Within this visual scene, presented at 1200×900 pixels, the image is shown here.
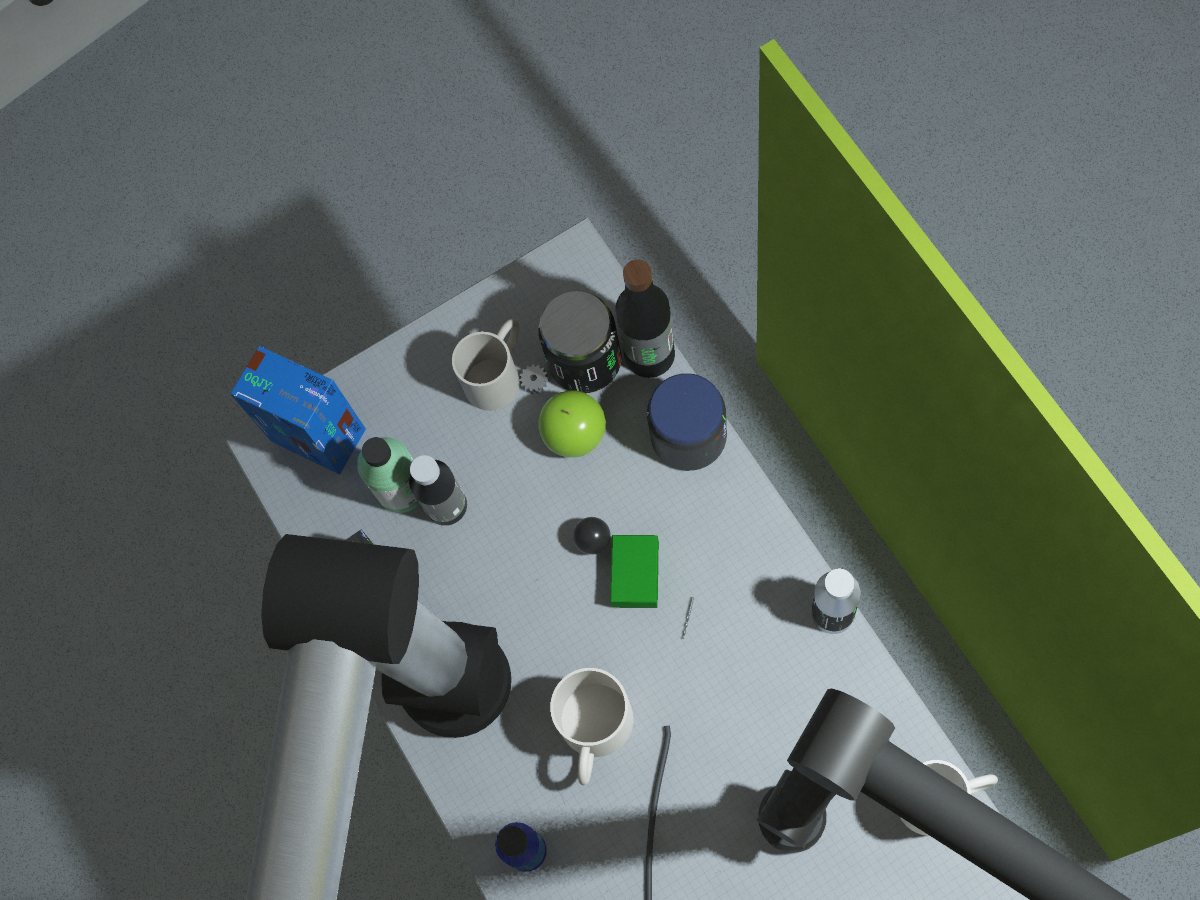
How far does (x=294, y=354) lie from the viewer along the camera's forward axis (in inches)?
115.17

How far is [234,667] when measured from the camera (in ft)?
9.027

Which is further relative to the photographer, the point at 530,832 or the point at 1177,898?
the point at 1177,898

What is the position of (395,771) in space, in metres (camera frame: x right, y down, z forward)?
(-0.334, 0.525, 2.672)

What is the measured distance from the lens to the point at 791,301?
2411 mm

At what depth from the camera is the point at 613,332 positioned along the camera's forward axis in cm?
184.7

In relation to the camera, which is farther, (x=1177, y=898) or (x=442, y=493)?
(x=1177, y=898)

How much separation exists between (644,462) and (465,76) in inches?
55.65

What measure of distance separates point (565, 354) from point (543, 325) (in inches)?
1.71

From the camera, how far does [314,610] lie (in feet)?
4.227

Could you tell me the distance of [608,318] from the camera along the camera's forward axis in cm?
183.3

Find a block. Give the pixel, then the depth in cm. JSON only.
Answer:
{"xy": [634, 571], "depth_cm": 182.6}

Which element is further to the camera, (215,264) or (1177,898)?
(215,264)

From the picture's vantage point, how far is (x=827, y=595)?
1.707 m

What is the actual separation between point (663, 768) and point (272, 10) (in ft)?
6.423

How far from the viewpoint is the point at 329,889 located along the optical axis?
1318 mm

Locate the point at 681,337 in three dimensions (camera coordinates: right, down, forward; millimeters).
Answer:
(143, -197, 2871)

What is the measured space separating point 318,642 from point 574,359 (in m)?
0.622
